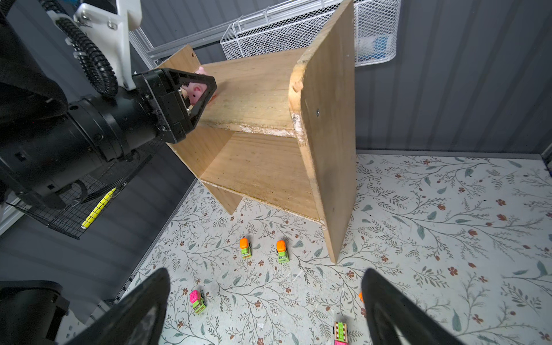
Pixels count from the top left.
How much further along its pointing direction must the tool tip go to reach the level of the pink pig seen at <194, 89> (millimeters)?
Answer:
Roughly 212 millimeters ahead of the tips.
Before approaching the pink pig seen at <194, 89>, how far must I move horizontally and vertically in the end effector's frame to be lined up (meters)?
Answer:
It's 0.091 meters to the left and 0.059 meters up in the gripper's frame.
